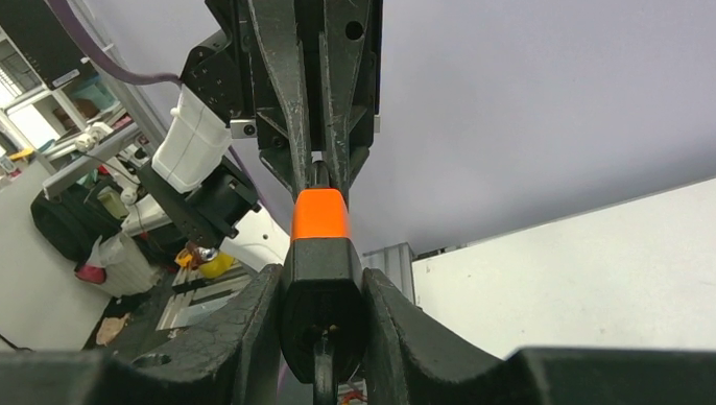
Operator: How much further away from here is the spot at column 168, row 236 than the spot at column 710, row 40?
A: 0.847m
B: 2.776m
C: 1.534m
Robot: A
Operator: How much further away from here is the spot at column 191, row 296 than the spot at column 175, row 17?
A: 0.392m
B: 0.188m
Robot: A
Operator: How much further away from here is the spot at column 385, row 232 than the spot at column 120, row 5?
A: 0.243m
B: 0.068m
C: 0.129m
D: 0.458m
Robot: A
Operator: Give the depth of the spot at column 18, row 314 relative to the camera.
A: 1.467m
B: 2.128m
C: 3.087m
Robot: B
Operator: How far would I have to move to get from the spot at column 168, row 236 to the spot at column 120, row 5 in a straight line?
A: 1.014m
B: 0.503m
Robot: A
